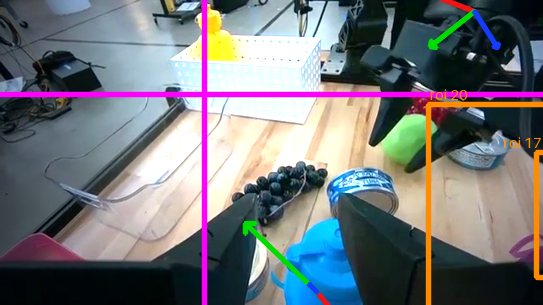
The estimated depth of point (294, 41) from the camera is 0.59 metres.
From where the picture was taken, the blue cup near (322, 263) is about 0.17 metres away.
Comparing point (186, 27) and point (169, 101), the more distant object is point (186, 27).
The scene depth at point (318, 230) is 0.18 metres.
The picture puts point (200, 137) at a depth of 0.56 metres.
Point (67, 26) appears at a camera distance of 4.48 metres.
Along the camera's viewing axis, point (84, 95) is 2.83 metres out.
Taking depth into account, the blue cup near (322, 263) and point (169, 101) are 0.59 metres apart.
